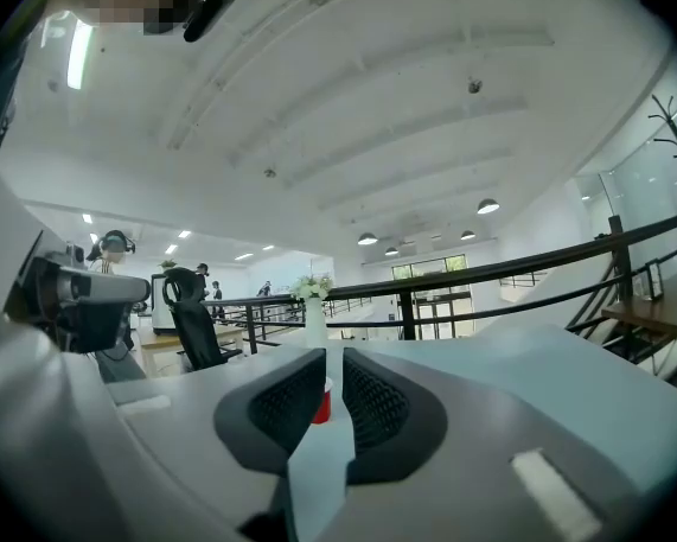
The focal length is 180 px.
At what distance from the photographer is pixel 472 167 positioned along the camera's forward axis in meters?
3.538

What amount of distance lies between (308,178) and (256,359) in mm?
4150

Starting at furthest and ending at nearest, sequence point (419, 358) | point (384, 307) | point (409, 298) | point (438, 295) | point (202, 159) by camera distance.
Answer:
point (384, 307)
point (438, 295)
point (202, 159)
point (409, 298)
point (419, 358)

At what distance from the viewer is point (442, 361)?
487 mm

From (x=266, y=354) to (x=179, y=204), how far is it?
121.45 inches

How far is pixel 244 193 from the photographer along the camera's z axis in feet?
10.832

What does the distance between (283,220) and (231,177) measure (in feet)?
5.246

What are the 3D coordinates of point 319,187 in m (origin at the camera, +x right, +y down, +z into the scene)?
(-0.508, -2.219, 4.491)

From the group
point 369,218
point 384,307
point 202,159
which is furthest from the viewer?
point 384,307

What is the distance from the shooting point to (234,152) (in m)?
2.698

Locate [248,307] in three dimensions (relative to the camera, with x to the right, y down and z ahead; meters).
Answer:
(-0.869, 0.362, 1.614)

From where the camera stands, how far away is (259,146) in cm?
272.9

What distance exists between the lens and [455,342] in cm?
60.8

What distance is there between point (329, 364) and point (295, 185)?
14.781 feet

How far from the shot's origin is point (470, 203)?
4899 mm

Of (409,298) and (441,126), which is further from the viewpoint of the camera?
(441,126)

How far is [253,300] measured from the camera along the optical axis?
1560mm

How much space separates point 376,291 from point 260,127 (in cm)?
321.3

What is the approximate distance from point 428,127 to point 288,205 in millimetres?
3609

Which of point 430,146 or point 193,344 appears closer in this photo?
point 193,344

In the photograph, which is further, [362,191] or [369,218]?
[369,218]

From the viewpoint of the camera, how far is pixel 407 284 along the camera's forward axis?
909 millimetres

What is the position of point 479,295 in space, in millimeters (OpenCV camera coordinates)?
(5562, 1039, 6015)
